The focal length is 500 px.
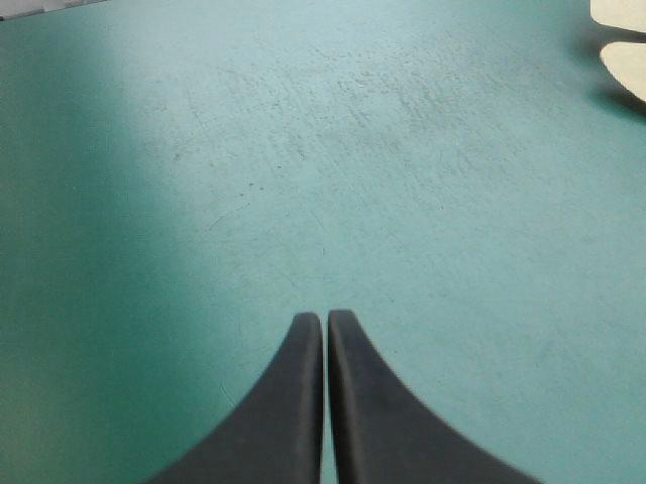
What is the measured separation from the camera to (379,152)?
1.416 feet

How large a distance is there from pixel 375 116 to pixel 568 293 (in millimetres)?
230

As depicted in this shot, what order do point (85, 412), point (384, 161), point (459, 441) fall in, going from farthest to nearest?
point (384, 161) > point (85, 412) > point (459, 441)

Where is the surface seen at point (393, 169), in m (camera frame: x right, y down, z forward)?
(0.062, -0.040, 0.415)

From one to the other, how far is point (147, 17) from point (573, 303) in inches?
22.64

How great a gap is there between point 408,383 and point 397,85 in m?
0.315

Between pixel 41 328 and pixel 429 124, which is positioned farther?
pixel 429 124

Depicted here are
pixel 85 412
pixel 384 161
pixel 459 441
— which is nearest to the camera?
pixel 459 441

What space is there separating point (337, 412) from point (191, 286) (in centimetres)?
26.6

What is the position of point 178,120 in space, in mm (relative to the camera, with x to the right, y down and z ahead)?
(-134, -93, 478)

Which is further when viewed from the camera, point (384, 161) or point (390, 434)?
point (384, 161)

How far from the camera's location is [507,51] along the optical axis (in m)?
0.536

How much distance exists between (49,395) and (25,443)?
27mm

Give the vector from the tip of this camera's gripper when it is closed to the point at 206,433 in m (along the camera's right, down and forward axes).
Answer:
(-0.063, 0.087, 0.155)

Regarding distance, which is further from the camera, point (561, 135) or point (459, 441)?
point (561, 135)

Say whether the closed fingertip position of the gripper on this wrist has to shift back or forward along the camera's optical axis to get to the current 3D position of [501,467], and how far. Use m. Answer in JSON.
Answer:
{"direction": "back", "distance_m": 0.060}

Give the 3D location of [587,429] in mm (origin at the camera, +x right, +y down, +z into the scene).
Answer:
(142, 112, 267)

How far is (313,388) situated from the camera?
0.085m

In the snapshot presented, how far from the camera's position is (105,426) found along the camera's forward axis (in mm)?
281

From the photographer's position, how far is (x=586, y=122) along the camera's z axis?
446 mm

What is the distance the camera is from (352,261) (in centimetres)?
35.0

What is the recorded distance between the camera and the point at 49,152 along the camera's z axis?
1.484 feet

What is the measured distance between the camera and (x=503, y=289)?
329 mm

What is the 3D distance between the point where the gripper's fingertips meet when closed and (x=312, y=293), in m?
0.215

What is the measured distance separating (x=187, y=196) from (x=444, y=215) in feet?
0.669

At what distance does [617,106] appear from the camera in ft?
1.512

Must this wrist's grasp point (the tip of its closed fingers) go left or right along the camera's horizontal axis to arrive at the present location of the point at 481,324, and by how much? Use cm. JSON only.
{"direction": "right", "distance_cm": 10.0}
